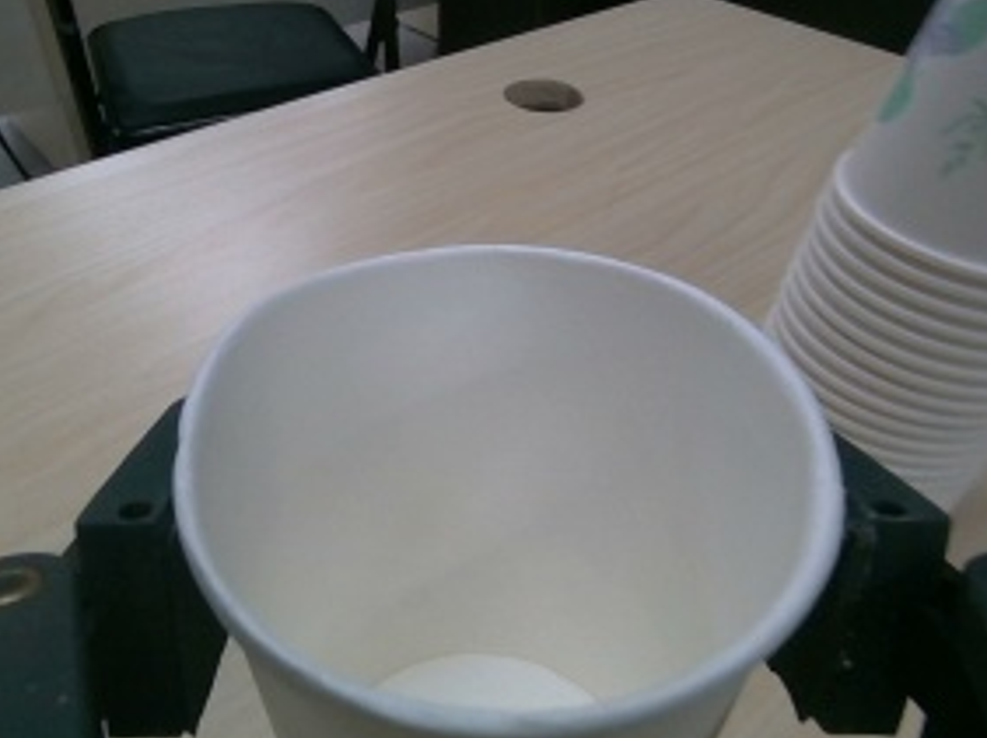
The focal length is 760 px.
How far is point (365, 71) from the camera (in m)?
1.081
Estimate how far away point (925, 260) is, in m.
0.175
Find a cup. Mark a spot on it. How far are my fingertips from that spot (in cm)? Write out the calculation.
Where the fingertips would meet: at (467, 435), depth ≈ 11.4 cm
Cup: at (509, 473), depth ≈ 10.8 cm
Ahead = object depth - fingertip depth = 10.8 - 11.4 = -0.6 cm
Right of the fingertips ≈ 0.5 cm
Down from the fingertips ≈ 0.5 cm
Straight-line distance = sqrt(ahead^2 + right^2 + down^2) = sqrt((-0.6)^2 + 0.5^2 + 0.5^2) = 0.9 cm
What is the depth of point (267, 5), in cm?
124.3
